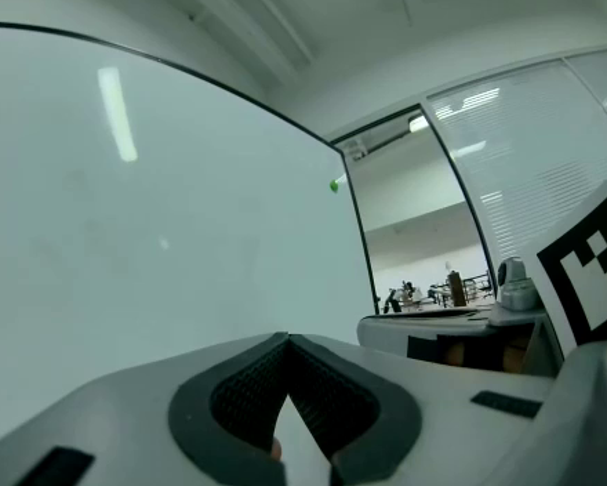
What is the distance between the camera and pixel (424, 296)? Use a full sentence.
The camera is separated from pixel (424, 296) by 343.7 centimeters.
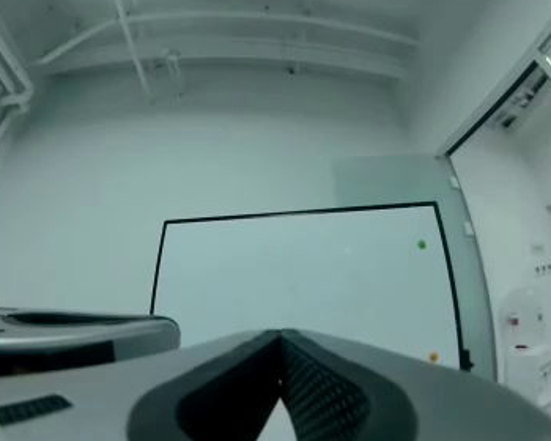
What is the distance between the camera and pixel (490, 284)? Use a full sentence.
The camera is separated from pixel (490, 284) by 125.8 centimeters.
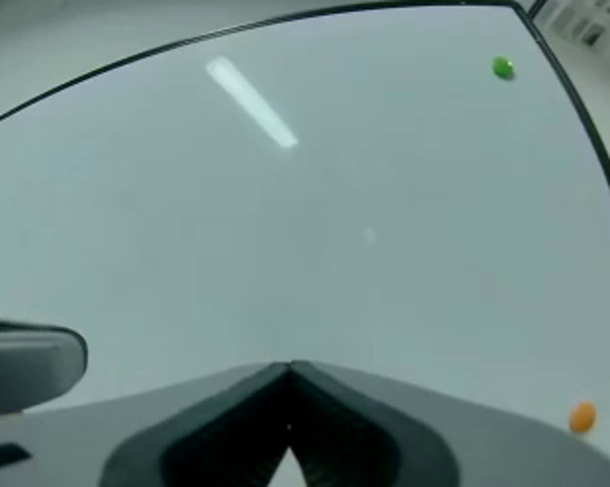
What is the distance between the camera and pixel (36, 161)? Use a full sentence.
The camera is separated from pixel (36, 161) by 40.5 centimeters.
